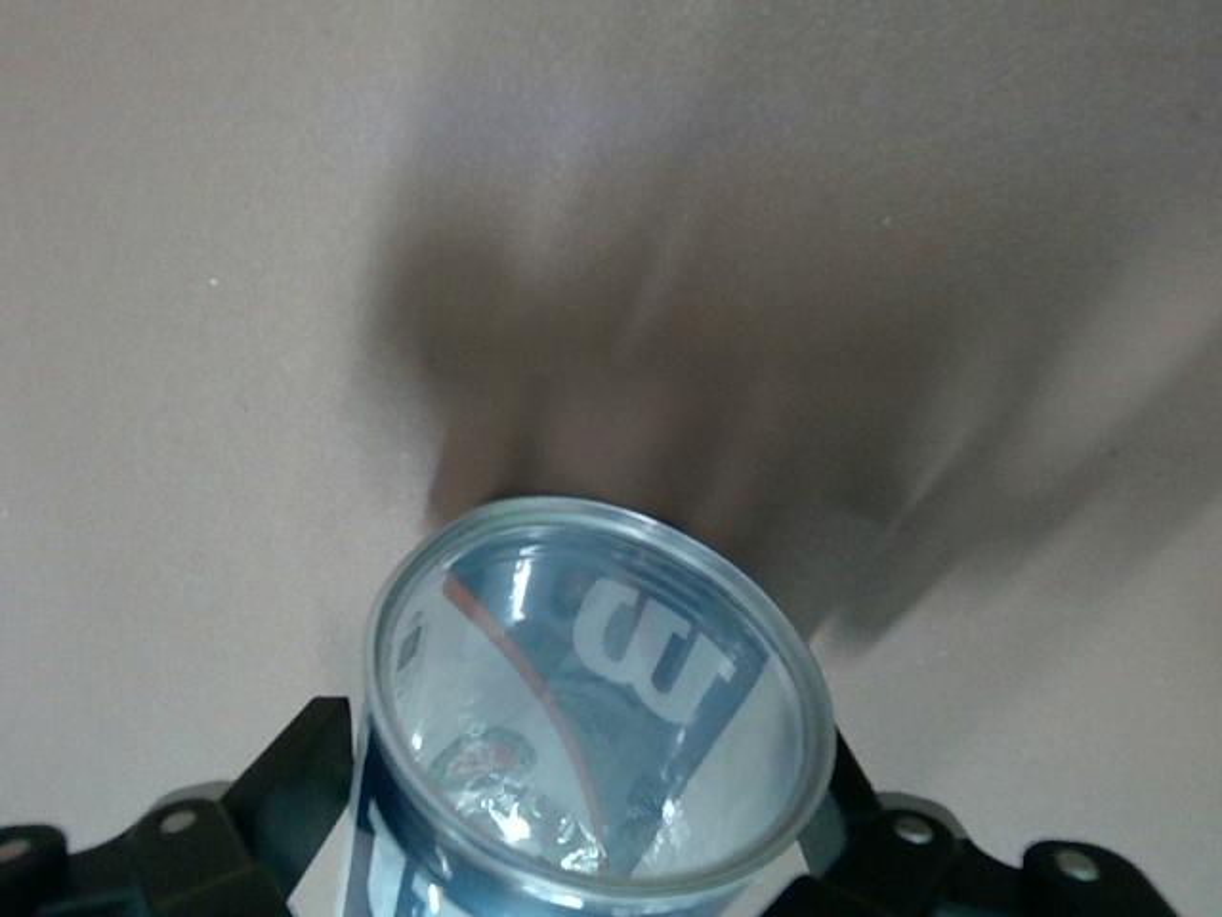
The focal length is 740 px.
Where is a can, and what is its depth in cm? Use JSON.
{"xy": [600, 736], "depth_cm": 15.5}
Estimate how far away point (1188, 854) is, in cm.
17.3
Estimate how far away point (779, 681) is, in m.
0.135
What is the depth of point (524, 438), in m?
0.142
